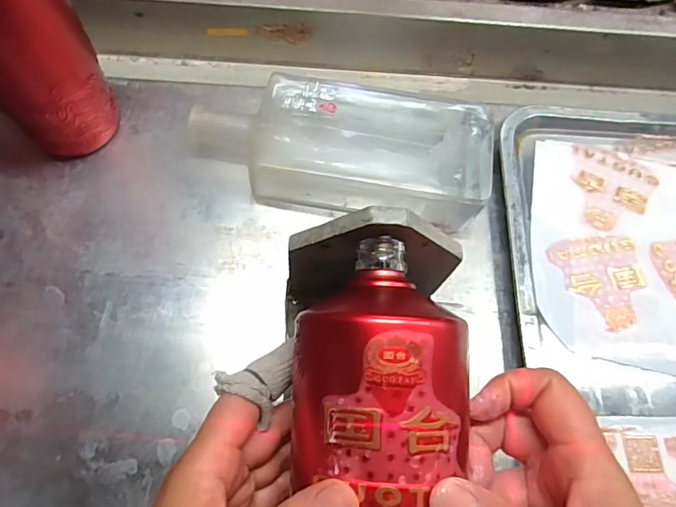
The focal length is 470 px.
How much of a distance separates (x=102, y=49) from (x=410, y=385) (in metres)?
0.46

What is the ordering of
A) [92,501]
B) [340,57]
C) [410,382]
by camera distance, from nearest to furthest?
[410,382] < [92,501] < [340,57]

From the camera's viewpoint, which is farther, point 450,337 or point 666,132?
point 666,132

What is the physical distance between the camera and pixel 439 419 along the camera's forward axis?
0.650 ft

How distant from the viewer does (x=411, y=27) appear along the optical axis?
0.42 metres

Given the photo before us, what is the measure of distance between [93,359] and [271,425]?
15.6 centimetres

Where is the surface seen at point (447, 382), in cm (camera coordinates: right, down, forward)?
(4.8, 5.8, 21.7)

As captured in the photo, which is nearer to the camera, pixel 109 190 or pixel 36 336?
pixel 36 336

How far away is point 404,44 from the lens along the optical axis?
43.9 centimetres

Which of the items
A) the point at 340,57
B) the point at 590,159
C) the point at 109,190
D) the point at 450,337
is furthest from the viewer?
the point at 340,57

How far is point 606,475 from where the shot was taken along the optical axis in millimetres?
199

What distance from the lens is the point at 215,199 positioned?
0.38m

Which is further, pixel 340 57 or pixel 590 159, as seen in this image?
pixel 340 57

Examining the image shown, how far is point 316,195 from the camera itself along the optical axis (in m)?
0.36

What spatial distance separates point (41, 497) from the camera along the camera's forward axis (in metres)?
0.28

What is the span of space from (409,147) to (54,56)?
253mm

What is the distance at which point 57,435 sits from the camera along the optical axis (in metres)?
0.30

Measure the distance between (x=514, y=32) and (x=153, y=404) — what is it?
417 millimetres

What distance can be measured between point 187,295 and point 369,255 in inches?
6.41

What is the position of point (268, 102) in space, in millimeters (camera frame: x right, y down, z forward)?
(-53, -114, 355)

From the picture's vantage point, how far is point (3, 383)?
30.5 cm

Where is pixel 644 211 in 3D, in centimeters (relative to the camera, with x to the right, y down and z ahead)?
(24.3, -3.3, 40.0)

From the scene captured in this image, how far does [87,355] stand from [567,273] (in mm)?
356
